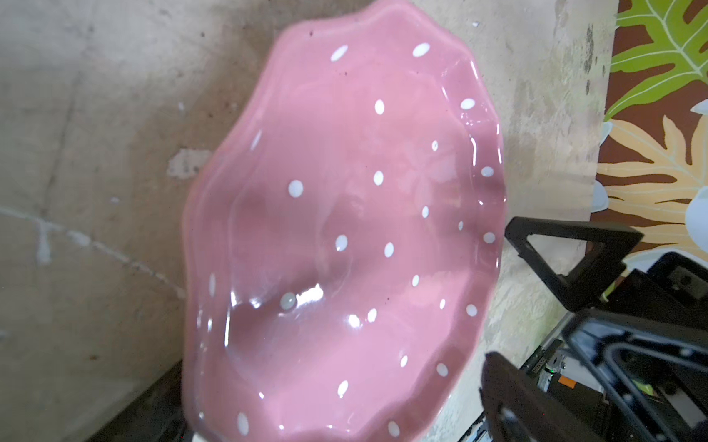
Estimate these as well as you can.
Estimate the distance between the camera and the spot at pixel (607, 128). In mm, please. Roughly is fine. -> 550
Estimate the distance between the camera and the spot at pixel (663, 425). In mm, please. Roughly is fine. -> 110
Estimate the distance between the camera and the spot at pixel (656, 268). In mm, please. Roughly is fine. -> 189
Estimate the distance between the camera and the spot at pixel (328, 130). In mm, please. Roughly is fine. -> 108
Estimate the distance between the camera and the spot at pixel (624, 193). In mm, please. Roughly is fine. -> 541
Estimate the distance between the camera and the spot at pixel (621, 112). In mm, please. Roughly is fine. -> 533
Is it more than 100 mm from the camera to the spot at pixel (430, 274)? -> yes
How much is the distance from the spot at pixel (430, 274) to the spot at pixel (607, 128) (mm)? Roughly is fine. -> 614
